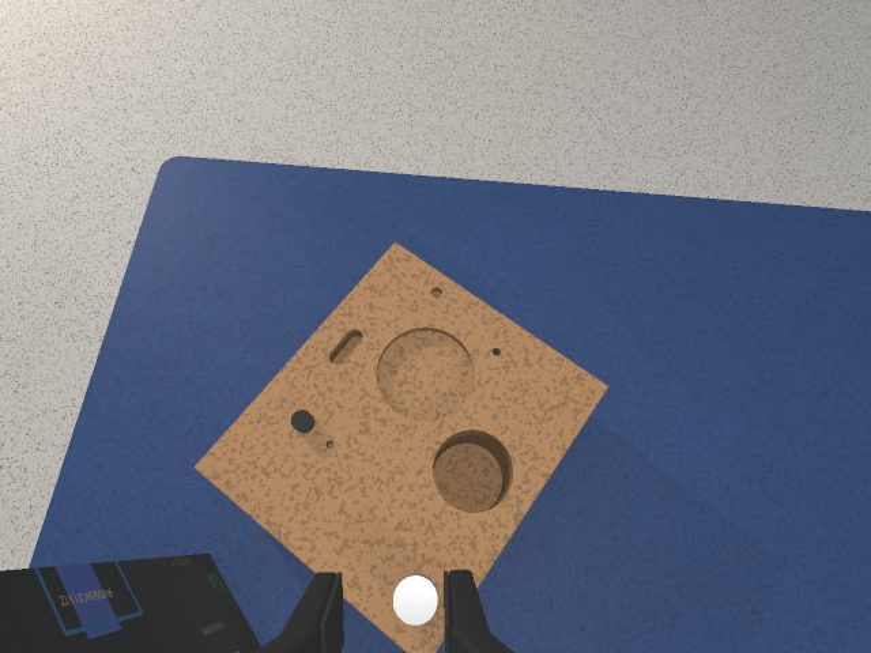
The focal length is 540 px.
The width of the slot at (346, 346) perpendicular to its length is 0.009m.
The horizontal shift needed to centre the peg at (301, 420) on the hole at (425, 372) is 0.066m.
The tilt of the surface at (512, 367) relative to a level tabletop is 0°.
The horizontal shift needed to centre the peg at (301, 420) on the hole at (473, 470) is 0.087m.
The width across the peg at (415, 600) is 0.019m.
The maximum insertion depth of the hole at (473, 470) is 0.043m.
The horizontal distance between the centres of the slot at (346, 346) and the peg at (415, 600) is 0.125m.
